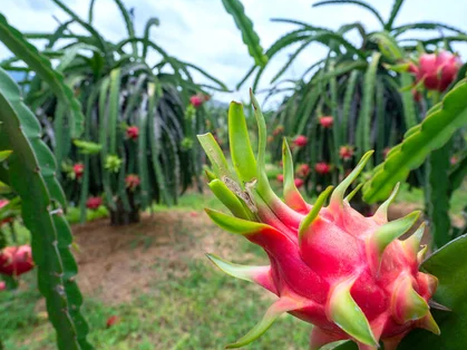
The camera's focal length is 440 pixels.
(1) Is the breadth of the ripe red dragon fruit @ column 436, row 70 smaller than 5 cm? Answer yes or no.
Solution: no
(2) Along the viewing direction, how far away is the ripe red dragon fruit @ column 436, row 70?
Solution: 36.2 in or so.
